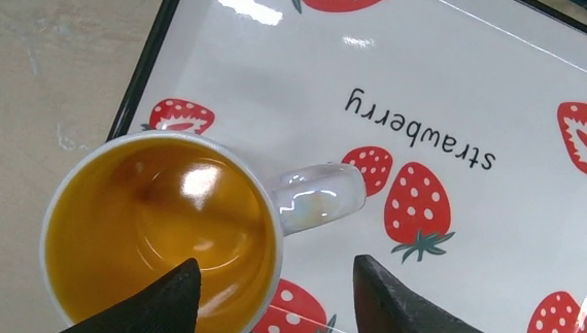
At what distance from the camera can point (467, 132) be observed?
0.293 meters

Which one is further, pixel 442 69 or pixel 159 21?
pixel 442 69

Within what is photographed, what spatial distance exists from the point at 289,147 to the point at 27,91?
16.3 centimetres

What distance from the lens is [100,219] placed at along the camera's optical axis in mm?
162

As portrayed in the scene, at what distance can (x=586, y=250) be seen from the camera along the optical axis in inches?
11.83

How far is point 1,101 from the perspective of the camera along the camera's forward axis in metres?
0.271

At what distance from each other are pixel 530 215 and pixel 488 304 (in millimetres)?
67

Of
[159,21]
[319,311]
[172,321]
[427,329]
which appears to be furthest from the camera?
[319,311]

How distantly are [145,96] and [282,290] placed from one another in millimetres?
147

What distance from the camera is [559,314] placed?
11.78 inches

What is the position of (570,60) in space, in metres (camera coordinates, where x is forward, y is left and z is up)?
(0.295, -0.187, 0.071)

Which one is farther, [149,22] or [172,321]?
[149,22]

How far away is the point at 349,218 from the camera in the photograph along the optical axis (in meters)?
0.286

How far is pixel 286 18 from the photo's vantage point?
281mm

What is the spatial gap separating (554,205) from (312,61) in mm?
193

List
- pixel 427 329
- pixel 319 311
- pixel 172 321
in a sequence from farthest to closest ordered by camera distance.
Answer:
pixel 319 311 → pixel 172 321 → pixel 427 329

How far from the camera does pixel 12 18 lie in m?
0.271

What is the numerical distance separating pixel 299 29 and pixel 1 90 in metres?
0.184

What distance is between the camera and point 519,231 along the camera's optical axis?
0.974ft

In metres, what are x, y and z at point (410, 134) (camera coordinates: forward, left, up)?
(0.290, -0.077, 0.021)

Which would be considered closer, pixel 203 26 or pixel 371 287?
pixel 371 287

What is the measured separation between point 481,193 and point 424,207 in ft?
0.133

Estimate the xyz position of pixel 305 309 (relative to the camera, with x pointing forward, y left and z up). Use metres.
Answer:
(0.284, -0.008, -0.093)
